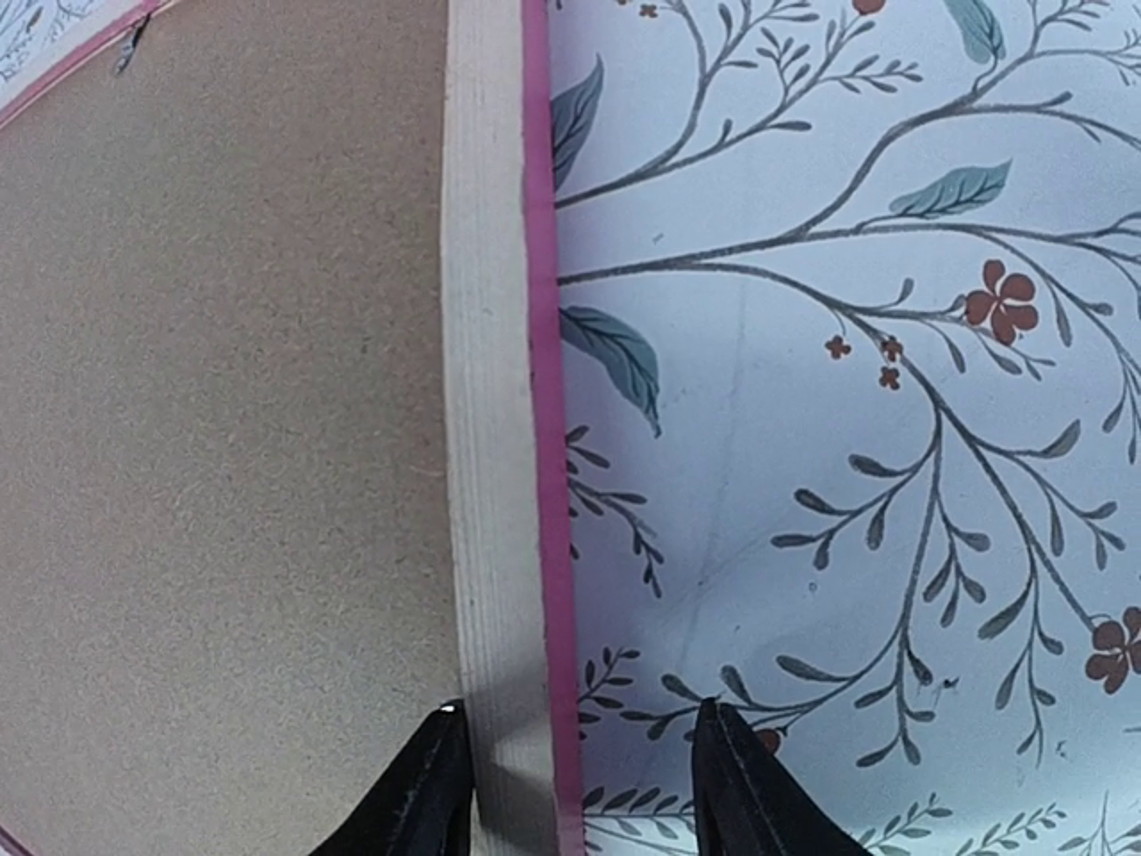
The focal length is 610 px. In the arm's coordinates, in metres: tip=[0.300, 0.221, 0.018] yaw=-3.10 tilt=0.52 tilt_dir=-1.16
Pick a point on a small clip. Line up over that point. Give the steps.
Small clip: at (129, 45)
Where the gripper would land: (595, 708)
Gap right in the image ~ -0.150 m
Gap up in the image ~ 0.184 m
Image right, in the arm's axes = (cos(yaw), sin(yaw)) = (cos(-3.10), sin(-3.10)) = (-0.999, -0.042)
Image up, in the arm's axes = (-sin(yaw), cos(yaw)) = (0.042, -0.999)
Move = gap right * image right + gap up * image up = -0.150 * (-0.999, -0.042) + 0.184 * (0.042, -0.999) = (0.158, -0.178) m
Target = tip + move = (0.300, 0.221) + (0.158, -0.178) = (0.458, 0.043) m
Length of the move = sqrt(0.158**2 + (-0.178)**2) = 0.238 m
Lined up to begin with (within 0.02 m)? 0.238 >= 0.02, so no
